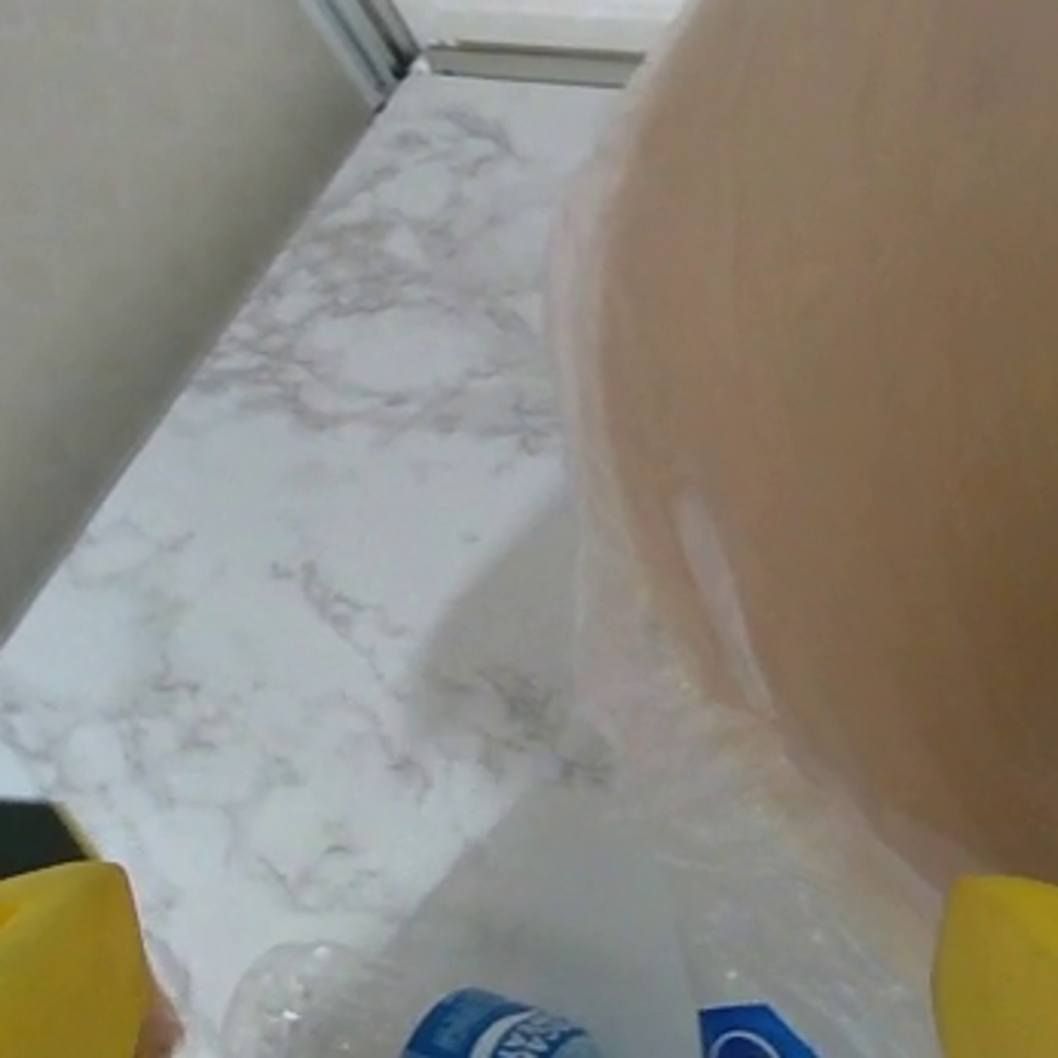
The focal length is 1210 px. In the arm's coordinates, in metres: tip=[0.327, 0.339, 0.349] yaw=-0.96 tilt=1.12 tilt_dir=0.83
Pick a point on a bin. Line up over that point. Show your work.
Bin: pixel (1019, 337)
Going straight down, the gripper lands: below the picture
Gap right in the picture ≈ 0.059 m
Gap up in the picture ≈ 0.182 m
Picture right, in the arm's axes = (cos(yaw), sin(yaw)) = (cos(-0.96), sin(-0.96)) = (0.574, -0.819)
Picture up, in the arm's axes = (-sin(yaw), cos(yaw)) = (0.819, 0.574)
Move = gap right * picture right + gap up * picture up = 0.059 * (0.574, -0.819) + 0.182 * (0.819, 0.574) = (0.183, 0.056) m
Goal = tip + move = (0.327, 0.339) + (0.183, 0.056) = (0.510, 0.395) m
Length of the move = sqrt(0.183^2 + 0.056^2) = 0.191 m
Lined up already (within 0.02 m)? 0.191 >= 0.02, so no
